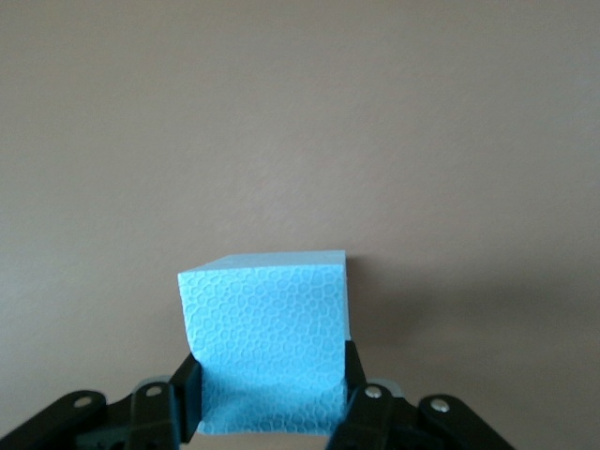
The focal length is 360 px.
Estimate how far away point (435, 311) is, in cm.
20.2
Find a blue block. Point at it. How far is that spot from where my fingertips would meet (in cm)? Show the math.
Where the fingertips would meet: pixel (278, 358), depth ≈ 16.4 cm
Blue block: pixel (265, 314), depth ≈ 12.6 cm
Ahead = object depth - fingertip depth = 12.6 - 16.4 = -3.8 cm
Right of the fingertips ≈ -0.2 cm
Down from the fingertips ≈ -2.9 cm
Straight-line distance = √(ahead² + right² + down²) = √((-3.8)² + (-0.2)² + (-2.9)²) = 4.8 cm
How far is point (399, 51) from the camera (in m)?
0.21
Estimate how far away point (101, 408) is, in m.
0.11
